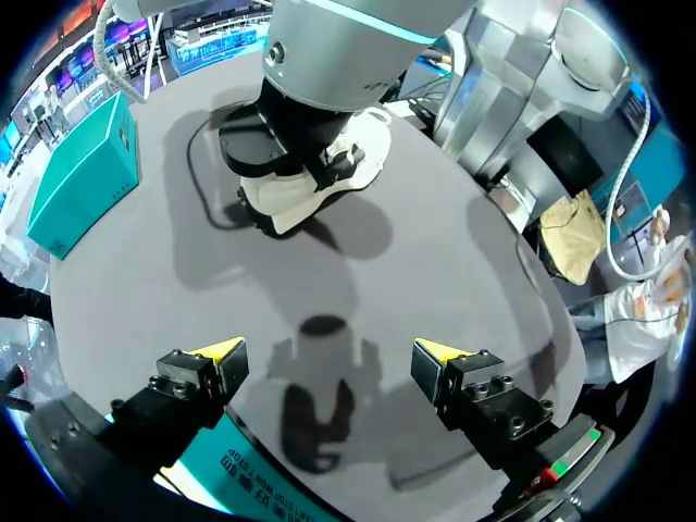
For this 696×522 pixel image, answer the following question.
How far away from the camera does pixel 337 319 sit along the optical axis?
28.5 cm

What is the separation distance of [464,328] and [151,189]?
0.61 meters

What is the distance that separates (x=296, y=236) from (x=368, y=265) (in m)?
0.11

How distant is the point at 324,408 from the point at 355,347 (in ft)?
0.29

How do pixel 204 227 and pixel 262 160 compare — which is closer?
pixel 262 160

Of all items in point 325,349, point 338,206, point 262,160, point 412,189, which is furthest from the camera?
point 412,189

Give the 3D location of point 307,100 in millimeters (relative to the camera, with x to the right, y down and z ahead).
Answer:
(-22, -103, 121)

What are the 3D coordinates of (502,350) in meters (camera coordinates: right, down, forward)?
(0.270, 0.151, 0.292)

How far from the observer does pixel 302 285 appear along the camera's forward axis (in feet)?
0.97

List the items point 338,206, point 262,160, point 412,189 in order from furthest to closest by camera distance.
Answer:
point 412,189 > point 338,206 > point 262,160

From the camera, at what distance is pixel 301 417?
9.04 inches

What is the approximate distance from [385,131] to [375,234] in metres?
0.19

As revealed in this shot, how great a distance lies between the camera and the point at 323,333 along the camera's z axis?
0.904ft

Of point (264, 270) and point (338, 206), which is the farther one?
point (338, 206)

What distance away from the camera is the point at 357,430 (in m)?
0.23

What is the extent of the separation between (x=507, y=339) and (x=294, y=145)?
0.42m

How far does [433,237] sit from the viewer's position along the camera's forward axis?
35.4 centimetres

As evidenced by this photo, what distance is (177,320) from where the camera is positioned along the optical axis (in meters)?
0.25

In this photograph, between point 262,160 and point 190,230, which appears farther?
point 190,230

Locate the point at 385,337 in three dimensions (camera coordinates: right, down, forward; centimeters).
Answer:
(5.8, 10.0, 28.3)

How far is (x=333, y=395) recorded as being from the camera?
24.7 centimetres

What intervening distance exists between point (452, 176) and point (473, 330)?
312 mm

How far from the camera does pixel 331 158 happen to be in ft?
0.76
